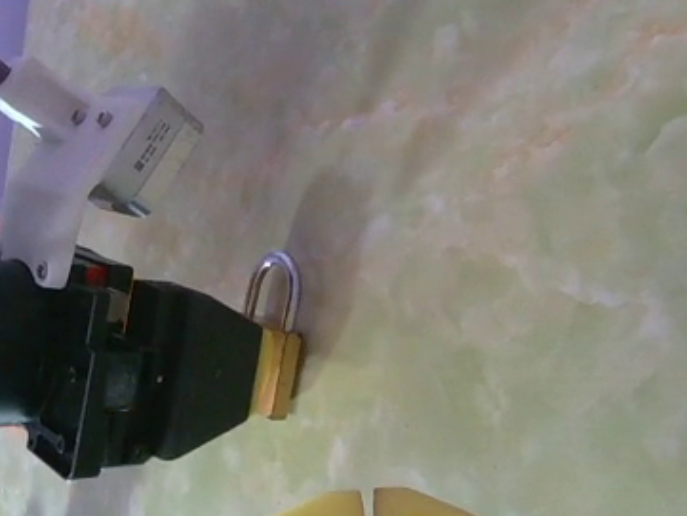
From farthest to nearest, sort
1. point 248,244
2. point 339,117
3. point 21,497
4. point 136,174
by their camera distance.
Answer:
1. point 21,497
2. point 248,244
3. point 339,117
4. point 136,174

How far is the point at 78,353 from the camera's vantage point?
0.234 m

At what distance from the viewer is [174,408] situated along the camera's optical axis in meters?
0.255

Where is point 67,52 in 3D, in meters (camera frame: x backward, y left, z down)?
(-0.657, 0.246, -0.183)

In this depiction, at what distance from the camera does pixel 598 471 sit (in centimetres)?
21.8

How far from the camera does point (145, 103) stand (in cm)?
25.1

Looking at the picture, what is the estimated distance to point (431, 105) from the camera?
29.3cm

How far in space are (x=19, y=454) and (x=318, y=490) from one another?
0.379 m

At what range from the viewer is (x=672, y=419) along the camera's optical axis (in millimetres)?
203

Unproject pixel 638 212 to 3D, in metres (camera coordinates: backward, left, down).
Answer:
(-0.219, -0.088, -0.014)

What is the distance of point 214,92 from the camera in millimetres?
434

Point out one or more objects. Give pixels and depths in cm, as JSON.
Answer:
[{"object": "padlock", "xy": [278, 368], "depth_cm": 32.0}]

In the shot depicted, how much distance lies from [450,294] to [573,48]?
0.314 feet

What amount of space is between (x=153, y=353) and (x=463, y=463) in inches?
4.41

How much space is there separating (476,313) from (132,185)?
126 millimetres

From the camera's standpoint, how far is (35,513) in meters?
0.550

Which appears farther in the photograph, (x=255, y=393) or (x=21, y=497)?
(x=21, y=497)

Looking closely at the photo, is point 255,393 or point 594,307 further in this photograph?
point 255,393
